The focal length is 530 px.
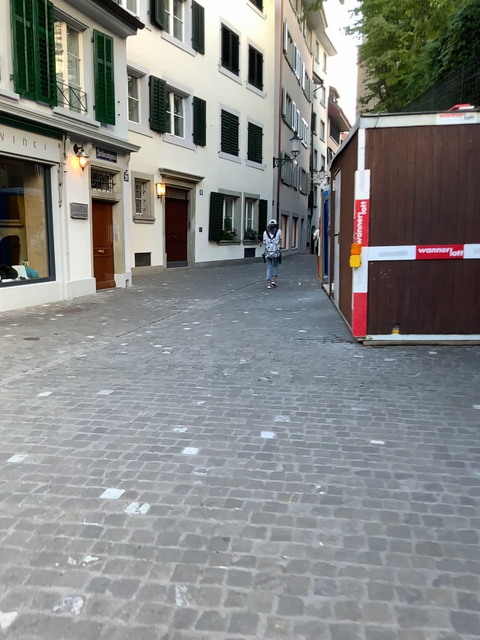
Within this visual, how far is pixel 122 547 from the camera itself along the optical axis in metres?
2.16

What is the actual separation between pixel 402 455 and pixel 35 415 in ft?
8.19

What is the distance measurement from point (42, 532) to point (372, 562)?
1.38m

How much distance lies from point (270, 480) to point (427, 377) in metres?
2.30

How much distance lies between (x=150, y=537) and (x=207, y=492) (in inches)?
17.6

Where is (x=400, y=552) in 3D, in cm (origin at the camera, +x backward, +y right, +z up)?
(-209, 63, -94)

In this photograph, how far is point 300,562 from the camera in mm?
2037

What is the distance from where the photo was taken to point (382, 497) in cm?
252

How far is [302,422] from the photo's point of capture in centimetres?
353

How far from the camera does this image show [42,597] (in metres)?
1.86

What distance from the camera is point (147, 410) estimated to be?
12.7ft

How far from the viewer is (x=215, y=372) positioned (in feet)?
15.8

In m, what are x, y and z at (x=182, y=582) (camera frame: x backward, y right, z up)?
(-1.93, -0.21, -0.98)

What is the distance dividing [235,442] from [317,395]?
1.09 metres

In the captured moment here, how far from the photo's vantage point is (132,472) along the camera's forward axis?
2854 mm

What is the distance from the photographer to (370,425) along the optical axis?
11.3 feet

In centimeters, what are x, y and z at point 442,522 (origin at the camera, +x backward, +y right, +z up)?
(-230, 88, -90)
